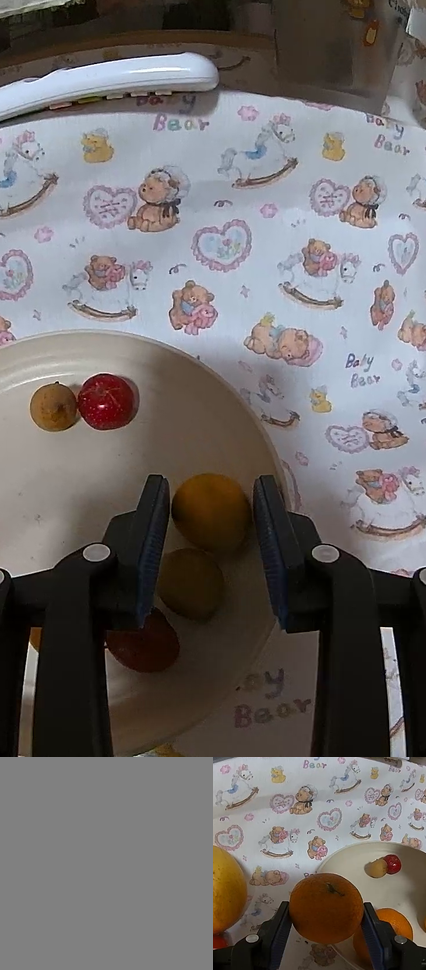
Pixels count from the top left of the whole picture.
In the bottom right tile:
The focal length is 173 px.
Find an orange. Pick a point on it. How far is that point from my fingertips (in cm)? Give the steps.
Where the fingertips would meet: at (324, 905), depth: about 13.1 cm
Orange: at (326, 907), depth: about 9.6 cm
Ahead = object depth - fingertip depth = 9.6 - 13.1 = -3.5 cm
Right of the fingertips: about 0.1 cm
Down from the fingertips: about -0.8 cm
Total distance = sqrt(ahead^2 + right^2 + down^2) = sqrt((-3.5)^2 + 0.1^2 + (-0.8)^2) = 3.6 cm
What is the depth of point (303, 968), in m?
0.128
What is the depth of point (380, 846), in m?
0.237
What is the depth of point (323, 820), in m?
0.227
